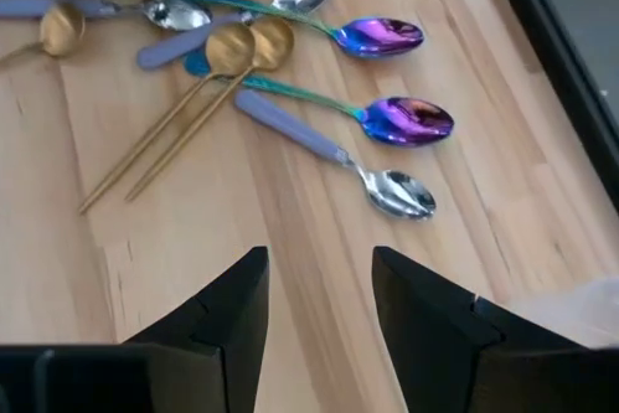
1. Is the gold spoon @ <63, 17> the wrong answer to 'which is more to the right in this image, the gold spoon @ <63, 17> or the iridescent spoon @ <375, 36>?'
Yes.
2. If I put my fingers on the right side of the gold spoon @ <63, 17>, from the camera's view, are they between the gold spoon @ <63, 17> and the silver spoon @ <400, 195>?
Yes.
